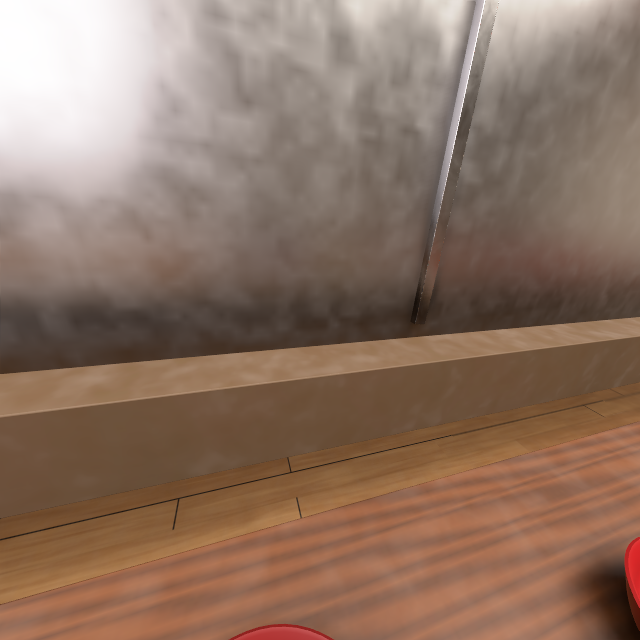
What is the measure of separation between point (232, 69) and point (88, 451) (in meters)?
0.53

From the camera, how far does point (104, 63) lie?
1.132ft

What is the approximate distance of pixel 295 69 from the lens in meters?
0.41

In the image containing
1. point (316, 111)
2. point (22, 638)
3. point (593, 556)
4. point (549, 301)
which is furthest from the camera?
point (549, 301)

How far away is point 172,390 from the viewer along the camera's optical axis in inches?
11.30

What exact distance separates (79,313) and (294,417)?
410 mm

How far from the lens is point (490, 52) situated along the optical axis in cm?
48.0

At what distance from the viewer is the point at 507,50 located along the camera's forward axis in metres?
0.49

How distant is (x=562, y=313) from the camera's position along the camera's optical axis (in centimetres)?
83.4

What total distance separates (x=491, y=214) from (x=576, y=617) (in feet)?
2.17

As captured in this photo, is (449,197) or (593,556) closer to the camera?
(593,556)

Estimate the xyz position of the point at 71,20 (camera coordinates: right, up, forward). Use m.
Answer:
(-0.306, 0.369, 0.323)

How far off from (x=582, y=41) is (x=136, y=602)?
1089 millimetres

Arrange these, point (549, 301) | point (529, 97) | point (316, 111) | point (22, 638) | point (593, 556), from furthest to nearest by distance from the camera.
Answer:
point (549, 301)
point (529, 97)
point (316, 111)
point (593, 556)
point (22, 638)

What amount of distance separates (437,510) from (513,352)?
0.896 feet

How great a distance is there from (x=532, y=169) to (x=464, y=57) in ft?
0.95

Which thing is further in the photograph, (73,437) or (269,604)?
(73,437)

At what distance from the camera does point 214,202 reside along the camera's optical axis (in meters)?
0.44

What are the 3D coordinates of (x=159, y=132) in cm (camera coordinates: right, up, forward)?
(-23.7, 27.6, 38.7)

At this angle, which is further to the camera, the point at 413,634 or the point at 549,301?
the point at 549,301

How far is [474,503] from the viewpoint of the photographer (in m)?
0.32

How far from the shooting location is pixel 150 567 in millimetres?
248

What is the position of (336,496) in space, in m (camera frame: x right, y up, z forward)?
(0.078, -0.839, 1.247)
